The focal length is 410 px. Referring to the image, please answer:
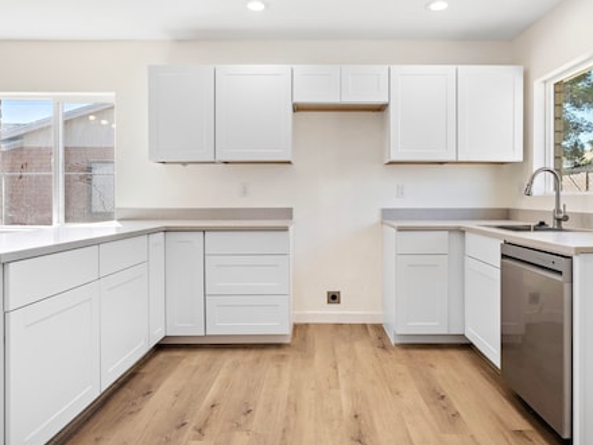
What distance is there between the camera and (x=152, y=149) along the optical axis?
3.21 metres

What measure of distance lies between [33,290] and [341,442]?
1376 mm

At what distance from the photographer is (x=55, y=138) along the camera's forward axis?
364 cm

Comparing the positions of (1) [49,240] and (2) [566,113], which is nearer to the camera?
(1) [49,240]

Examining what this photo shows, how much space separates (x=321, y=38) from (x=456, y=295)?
2.29 meters

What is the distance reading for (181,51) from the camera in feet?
11.5

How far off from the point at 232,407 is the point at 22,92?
3.17m

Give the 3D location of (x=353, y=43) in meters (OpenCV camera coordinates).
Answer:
(0.49, -1.51, 3.41)

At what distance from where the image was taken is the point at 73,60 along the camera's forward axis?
352cm

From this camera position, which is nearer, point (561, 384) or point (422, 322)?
point (561, 384)

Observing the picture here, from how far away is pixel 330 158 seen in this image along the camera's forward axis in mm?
3500

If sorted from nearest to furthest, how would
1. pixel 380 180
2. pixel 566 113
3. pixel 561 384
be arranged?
pixel 561 384 < pixel 566 113 < pixel 380 180

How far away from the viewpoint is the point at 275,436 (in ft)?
6.21

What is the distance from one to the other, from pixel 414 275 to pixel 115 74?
2.93m

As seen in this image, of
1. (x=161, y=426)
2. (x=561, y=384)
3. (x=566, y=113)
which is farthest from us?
(x=566, y=113)

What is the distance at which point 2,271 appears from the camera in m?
1.45

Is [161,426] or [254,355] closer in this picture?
[161,426]

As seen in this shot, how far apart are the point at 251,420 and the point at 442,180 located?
2.43 m

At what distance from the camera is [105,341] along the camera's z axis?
7.04 feet

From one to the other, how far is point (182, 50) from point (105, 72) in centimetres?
67

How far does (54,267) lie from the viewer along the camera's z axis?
171 cm

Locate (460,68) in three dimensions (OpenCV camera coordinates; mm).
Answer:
(1252, -1179, 3045)

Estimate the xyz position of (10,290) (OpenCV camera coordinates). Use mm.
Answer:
(-964, 226, 1470)
